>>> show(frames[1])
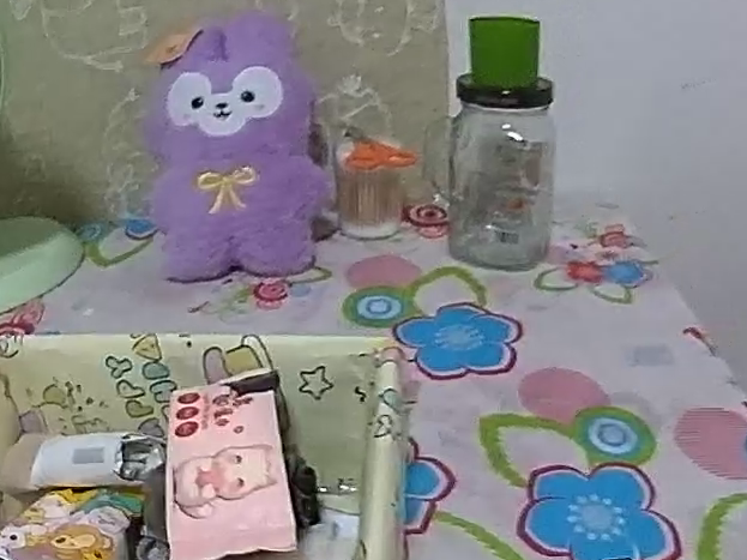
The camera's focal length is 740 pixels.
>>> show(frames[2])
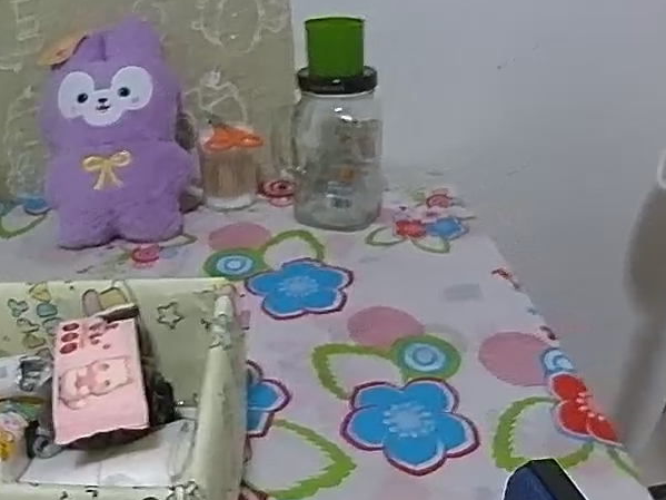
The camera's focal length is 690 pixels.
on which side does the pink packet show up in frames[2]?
left

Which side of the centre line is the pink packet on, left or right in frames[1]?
left

